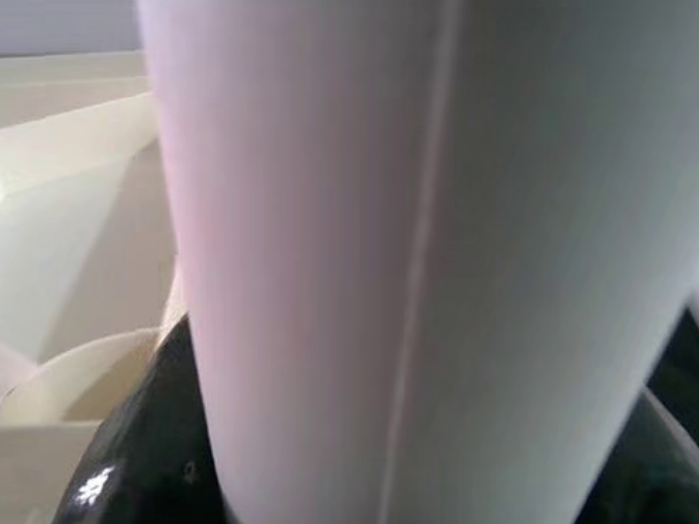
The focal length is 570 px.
The leg at (429, 241) lies at roughly 4.7 centimetres from the camera.
The 3D distance between the leg at (429, 241) and the spot at (223, 213) comes to 1.9 centimetres.
distance from the spot at (632, 211) to the spot at (520, 35) is roughly 1.8 centimetres
The spot at (596, 344) lies at a distance from the spot at (403, 233) of about 2.3 centimetres.
The distance from the camera to the spot at (644, 214) is 4.9 centimetres.
The straight-line distance between the spot at (279, 221) and the spot at (644, 214) is 3.1 centimetres.
The distance between the camera and the spot at (596, 344) comes out to 5.6 centimetres.
The picture puts the spot at (279, 221) at a depth of 4.9 centimetres.
